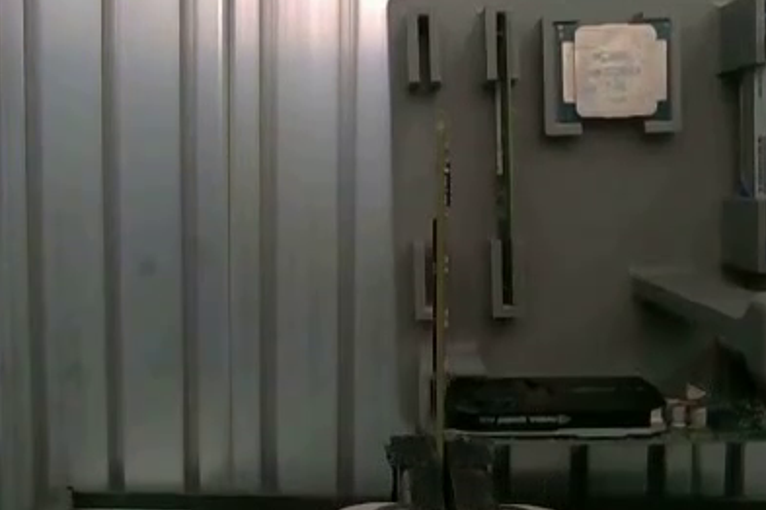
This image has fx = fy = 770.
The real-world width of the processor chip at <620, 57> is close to 44 mm.
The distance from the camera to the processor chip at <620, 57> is 354 mm.
